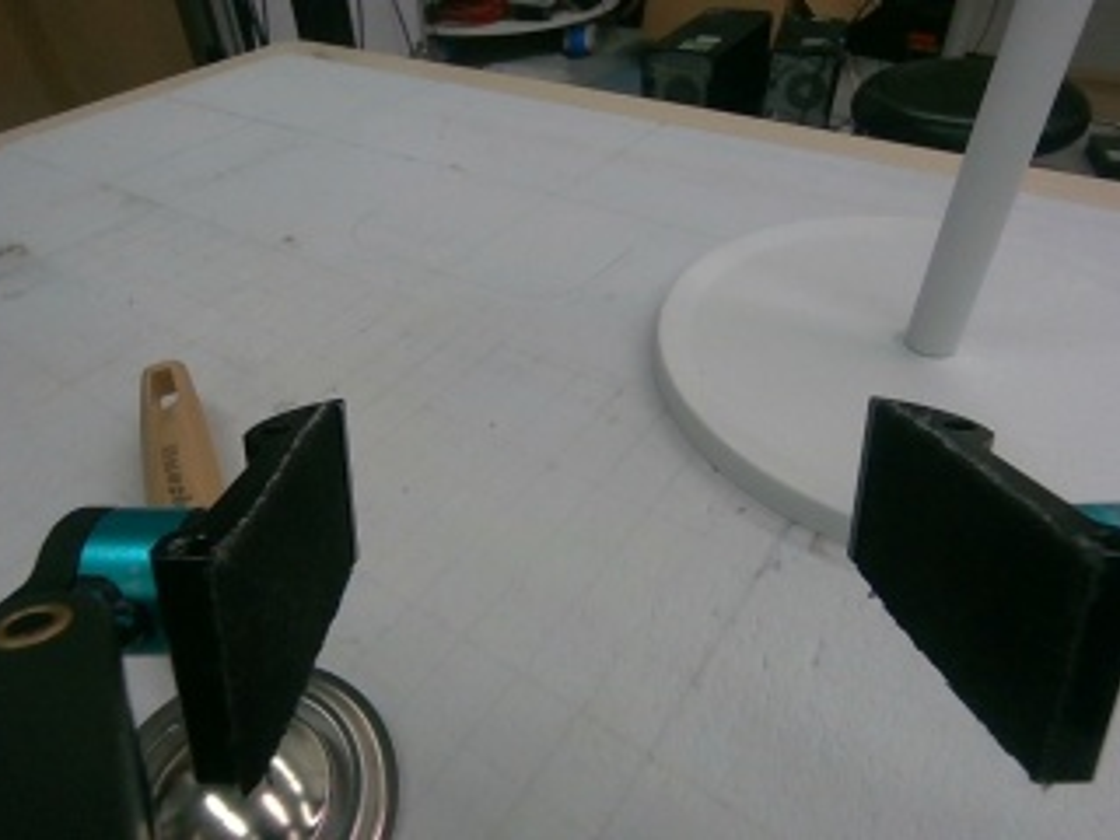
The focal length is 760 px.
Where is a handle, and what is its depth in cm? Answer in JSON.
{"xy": [176, 453], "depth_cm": 24.4}
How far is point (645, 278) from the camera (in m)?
0.36
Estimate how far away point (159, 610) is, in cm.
7.4
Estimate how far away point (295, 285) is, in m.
0.37
